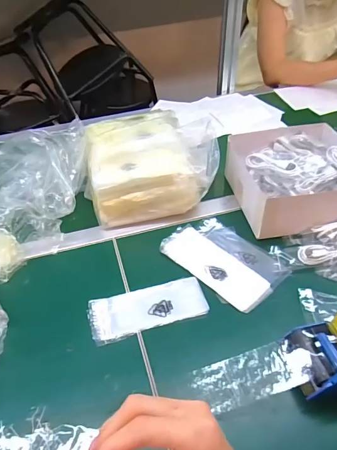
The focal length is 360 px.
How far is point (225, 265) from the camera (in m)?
0.59
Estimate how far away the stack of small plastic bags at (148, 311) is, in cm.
53.5
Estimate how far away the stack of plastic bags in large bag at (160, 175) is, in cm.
70.6
